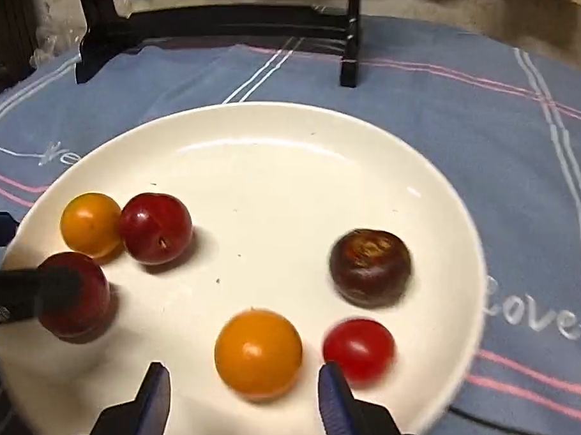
Does the width of the dark brown fruit at (x=371, y=263) exceed 2 centimetres? yes
Figure out whether the small red tomato at (x=356, y=344) or the dark brown fruit at (x=371, y=263) is nearer the camera. the small red tomato
How far into the scene is the plate at (x=271, y=183), counting from the camera? Round it. about 25 centimetres
The small red tomato at (x=356, y=344) is how far from the dark brown fruit at (x=371, y=263)? Round it. about 5 centimetres
